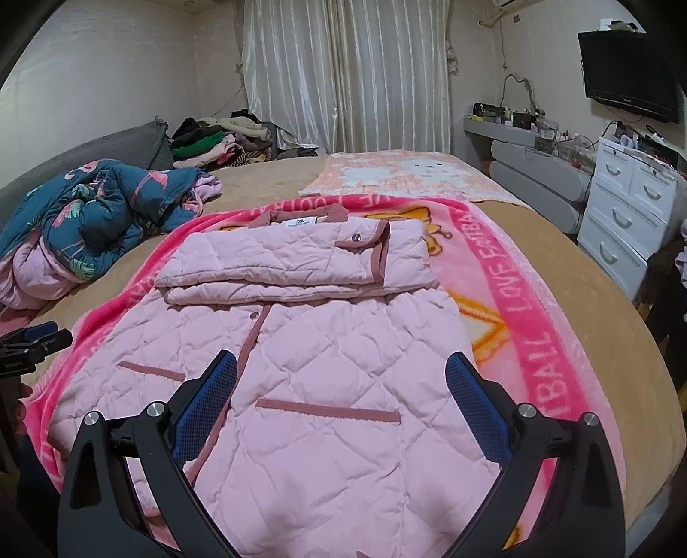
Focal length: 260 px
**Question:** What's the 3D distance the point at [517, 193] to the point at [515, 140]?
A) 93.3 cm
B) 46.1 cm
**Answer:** B

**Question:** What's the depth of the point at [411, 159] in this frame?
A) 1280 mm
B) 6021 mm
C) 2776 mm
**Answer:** A

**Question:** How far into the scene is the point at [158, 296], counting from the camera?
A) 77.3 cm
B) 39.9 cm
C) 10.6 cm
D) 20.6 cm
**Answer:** B

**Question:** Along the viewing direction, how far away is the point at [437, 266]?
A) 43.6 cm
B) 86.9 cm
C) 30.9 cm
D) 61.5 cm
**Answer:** A

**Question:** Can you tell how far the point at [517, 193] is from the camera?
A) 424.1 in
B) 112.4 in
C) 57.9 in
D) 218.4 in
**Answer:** C

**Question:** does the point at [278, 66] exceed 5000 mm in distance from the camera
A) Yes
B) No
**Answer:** B

